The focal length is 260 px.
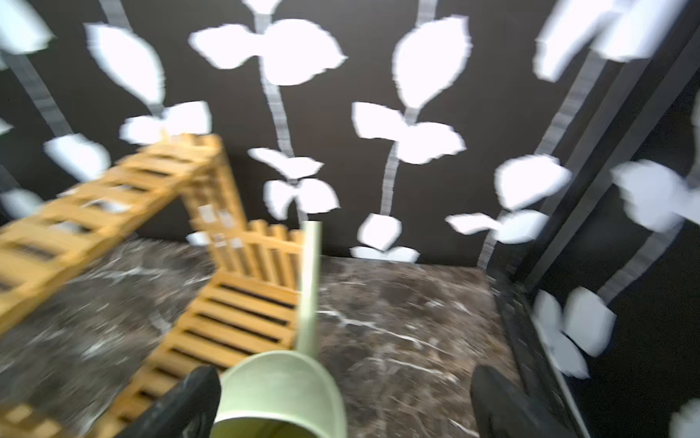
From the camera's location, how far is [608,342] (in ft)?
1.260

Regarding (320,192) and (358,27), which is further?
(320,192)

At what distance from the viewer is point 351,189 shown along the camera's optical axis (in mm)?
494

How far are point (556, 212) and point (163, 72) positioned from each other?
27.08 inches

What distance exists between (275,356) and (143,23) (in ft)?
1.461

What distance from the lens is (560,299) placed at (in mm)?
479

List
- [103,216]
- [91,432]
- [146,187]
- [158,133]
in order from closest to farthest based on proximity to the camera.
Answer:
1. [103,216]
2. [146,187]
3. [91,432]
4. [158,133]

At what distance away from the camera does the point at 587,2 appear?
312 mm

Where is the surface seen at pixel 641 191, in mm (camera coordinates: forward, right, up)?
(360, 385, 33)

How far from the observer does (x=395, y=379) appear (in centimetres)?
40.6

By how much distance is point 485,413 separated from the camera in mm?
85

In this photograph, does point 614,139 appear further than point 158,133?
No

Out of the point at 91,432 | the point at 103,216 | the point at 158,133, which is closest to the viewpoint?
the point at 103,216

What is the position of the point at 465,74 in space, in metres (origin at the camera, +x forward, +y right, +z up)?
(0.365, 0.156, 0.182)

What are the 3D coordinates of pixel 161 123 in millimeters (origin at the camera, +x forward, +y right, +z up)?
(445, -328, 155)

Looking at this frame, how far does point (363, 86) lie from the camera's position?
15.11 inches

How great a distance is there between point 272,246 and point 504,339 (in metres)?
0.427

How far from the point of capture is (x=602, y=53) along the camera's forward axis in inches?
13.38

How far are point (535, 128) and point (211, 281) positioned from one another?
2.009ft

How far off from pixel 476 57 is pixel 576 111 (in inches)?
6.49

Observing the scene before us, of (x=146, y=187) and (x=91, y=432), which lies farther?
(x=91, y=432)

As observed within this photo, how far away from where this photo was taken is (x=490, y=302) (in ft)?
1.673

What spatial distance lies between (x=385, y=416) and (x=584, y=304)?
35.7cm
